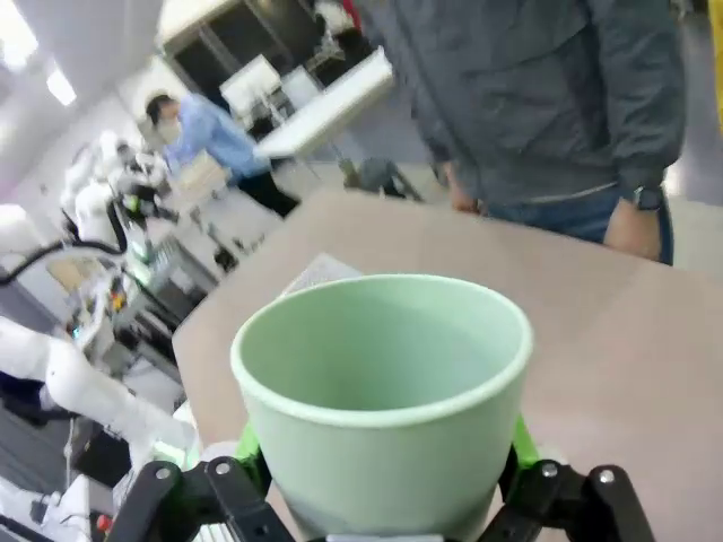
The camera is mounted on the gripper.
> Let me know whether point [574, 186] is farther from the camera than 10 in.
Yes.
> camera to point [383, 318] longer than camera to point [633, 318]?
No.
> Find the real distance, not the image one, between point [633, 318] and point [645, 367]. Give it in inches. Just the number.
2.4
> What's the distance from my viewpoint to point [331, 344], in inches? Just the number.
5.2
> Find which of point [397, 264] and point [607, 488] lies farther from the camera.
point [397, 264]
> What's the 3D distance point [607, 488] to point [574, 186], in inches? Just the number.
20.4
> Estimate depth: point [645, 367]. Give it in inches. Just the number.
12.3
